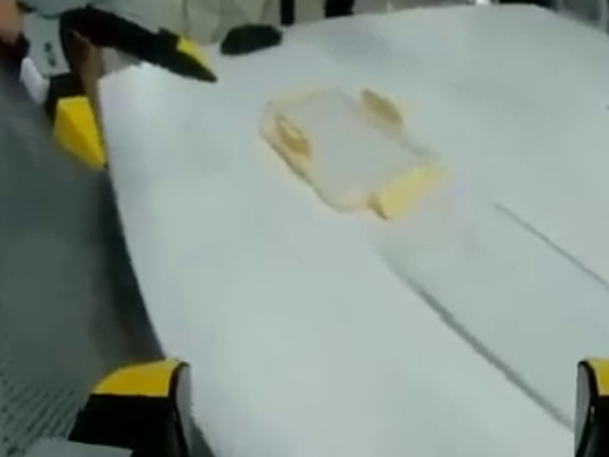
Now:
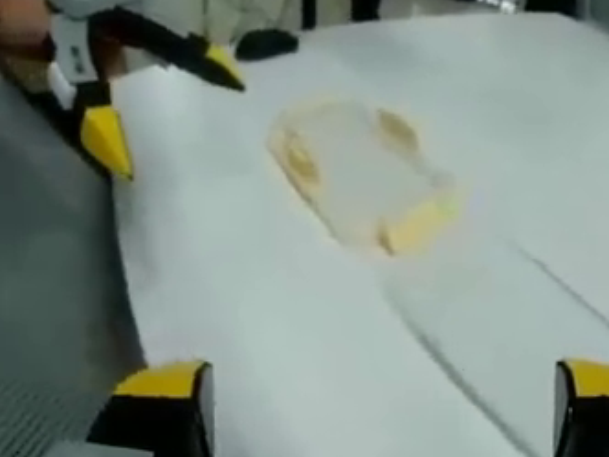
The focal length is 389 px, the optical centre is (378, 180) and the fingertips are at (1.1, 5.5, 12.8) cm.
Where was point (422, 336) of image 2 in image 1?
[421, 290]
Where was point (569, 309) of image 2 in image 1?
[565, 270]
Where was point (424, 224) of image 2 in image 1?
[413, 191]
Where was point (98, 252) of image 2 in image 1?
[100, 231]
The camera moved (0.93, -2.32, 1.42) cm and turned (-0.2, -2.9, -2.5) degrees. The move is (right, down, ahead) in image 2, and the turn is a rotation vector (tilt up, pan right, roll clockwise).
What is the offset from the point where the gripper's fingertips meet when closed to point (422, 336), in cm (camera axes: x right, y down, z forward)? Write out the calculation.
Match in image 1: (421, 290)
Lens distortion: too large to triangulate
Estimated depth ≈ 21.8 cm
Right of the camera ≈ 2.7 cm
Down from the camera ≈ 9.4 cm
From the fingertips = (right, down, depth) - fingertips = (2.7, 9.4, 21.8) - (1.1, 5.5, 12.8) = (1.6, 3.9, 9.0) cm
Between the fingers? no
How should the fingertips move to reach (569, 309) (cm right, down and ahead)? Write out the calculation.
Match in image 1: (565, 270)
Lens distortion: too large to triangulate
Estimated depth ≈ 23.5 cm
Right of the camera ≈ 13.2 cm
Down from the camera ≈ 8.9 cm
From the fingertips = (right, down, depth) - fingertips = (13.2, 8.9, 23.5) - (1.1, 5.5, 12.8) = (12.1, 3.4, 10.7) cm
Between the fingers? no
